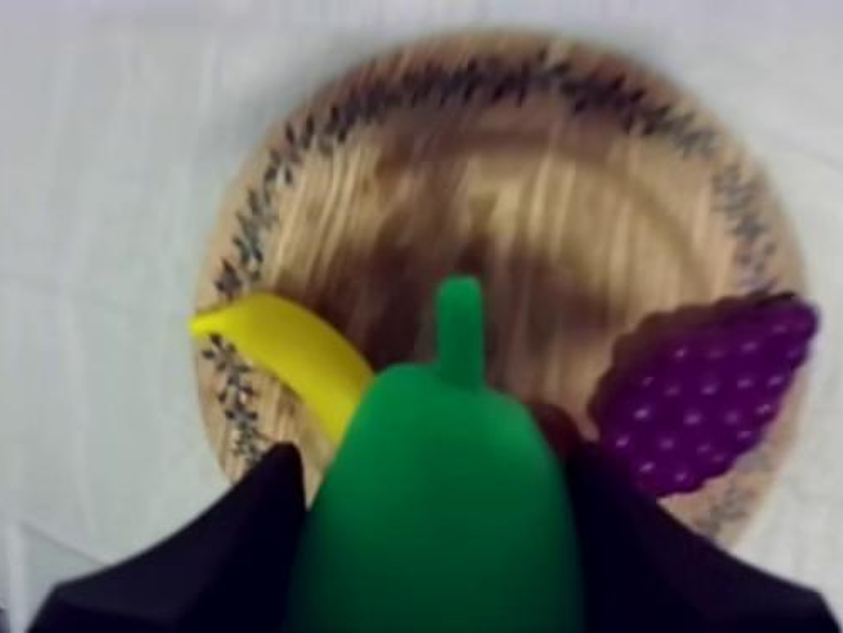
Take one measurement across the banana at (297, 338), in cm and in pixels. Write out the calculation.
Physical size ≈ 3.3 cm
Endpoints: (271, 372), (316, 315)
Apparent size = √((316 - 271)² + (372 - 315)²) = 73 px
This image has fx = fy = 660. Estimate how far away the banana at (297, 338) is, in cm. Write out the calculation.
Depth = focal length · physical size / apparent size = 660 · 3.3 / 73 = 29.8 cm
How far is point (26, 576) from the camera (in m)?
0.371
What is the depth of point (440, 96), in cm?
29.5
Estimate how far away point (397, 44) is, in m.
0.301
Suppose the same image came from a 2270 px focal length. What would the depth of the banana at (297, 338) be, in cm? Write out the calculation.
Depth = focal length · physical size / apparent size = 2270 · 3.3 / 73 = 102.6 cm
